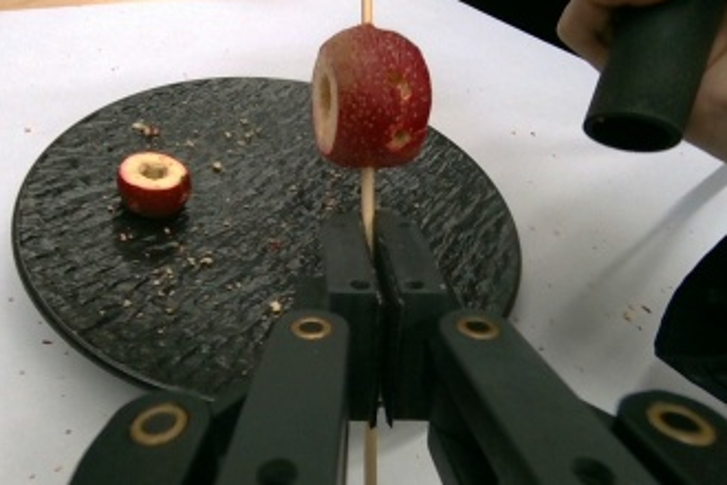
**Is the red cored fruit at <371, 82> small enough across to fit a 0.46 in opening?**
no

